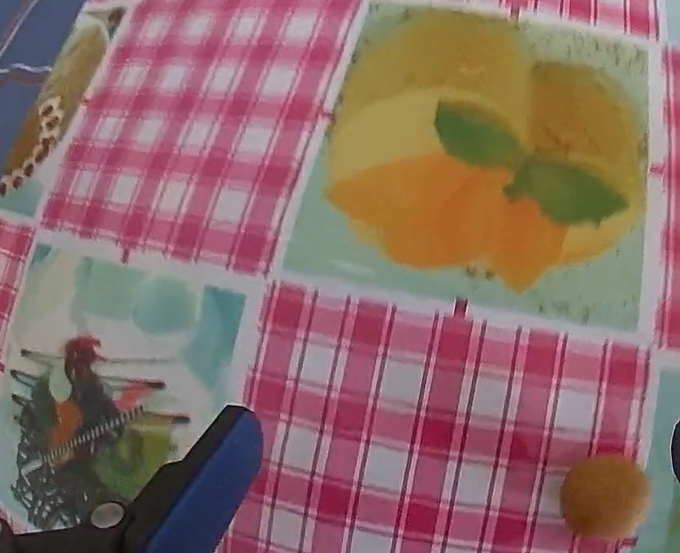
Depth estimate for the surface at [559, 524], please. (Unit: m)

0.123 meters

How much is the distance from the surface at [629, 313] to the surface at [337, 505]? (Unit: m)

0.109 meters

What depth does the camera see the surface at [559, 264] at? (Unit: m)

0.143 meters

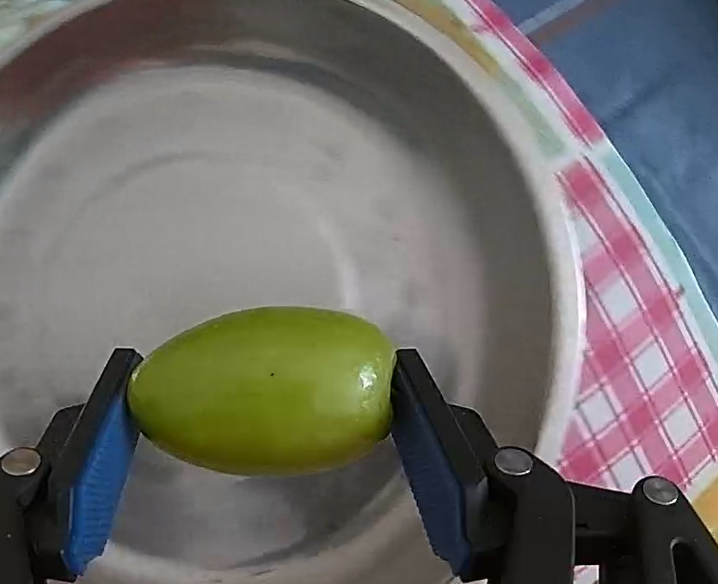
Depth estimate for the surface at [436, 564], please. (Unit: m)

0.133 meters

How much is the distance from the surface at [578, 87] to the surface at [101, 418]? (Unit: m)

0.193 meters

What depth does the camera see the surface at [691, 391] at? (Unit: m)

0.166 meters

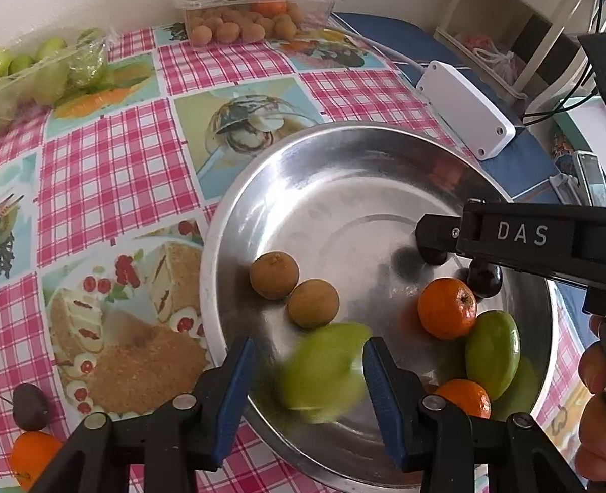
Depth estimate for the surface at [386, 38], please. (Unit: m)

0.380 meters

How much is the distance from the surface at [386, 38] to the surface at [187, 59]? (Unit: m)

0.294 meters

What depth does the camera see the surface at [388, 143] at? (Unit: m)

0.215 meters

